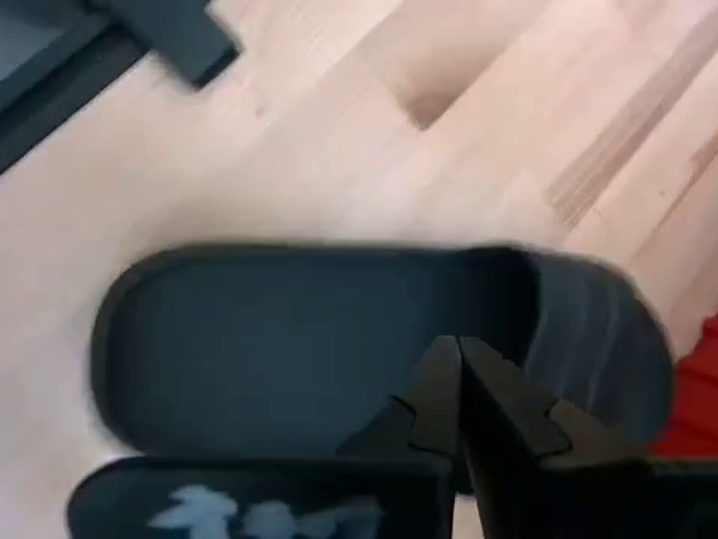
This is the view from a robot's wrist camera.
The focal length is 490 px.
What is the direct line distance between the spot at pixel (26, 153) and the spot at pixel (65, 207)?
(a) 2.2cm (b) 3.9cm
a
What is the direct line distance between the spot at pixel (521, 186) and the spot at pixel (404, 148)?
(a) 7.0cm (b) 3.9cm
a
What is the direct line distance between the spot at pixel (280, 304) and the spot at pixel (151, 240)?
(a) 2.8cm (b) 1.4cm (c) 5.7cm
c
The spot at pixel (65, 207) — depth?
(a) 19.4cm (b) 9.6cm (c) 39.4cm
a
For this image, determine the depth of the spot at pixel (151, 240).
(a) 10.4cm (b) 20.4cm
b
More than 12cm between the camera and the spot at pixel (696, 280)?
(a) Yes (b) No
a
